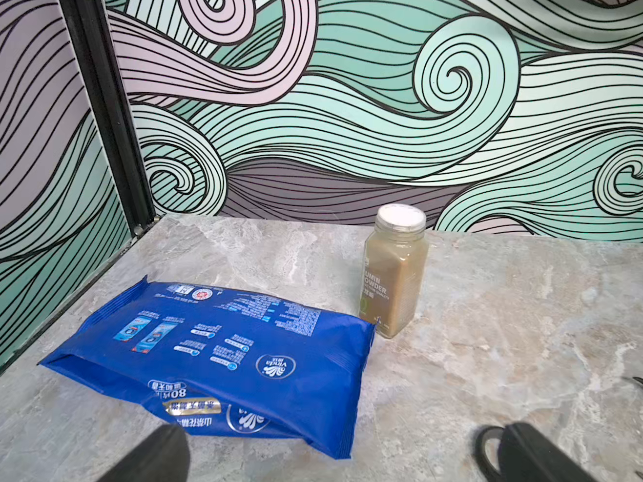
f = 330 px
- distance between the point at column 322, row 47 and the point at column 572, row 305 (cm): 40.4
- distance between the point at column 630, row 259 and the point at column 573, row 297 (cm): 15.4
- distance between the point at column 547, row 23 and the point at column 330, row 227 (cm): 35.9
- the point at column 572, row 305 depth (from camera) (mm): 337
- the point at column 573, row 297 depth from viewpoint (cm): 34.7
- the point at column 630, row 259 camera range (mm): 415
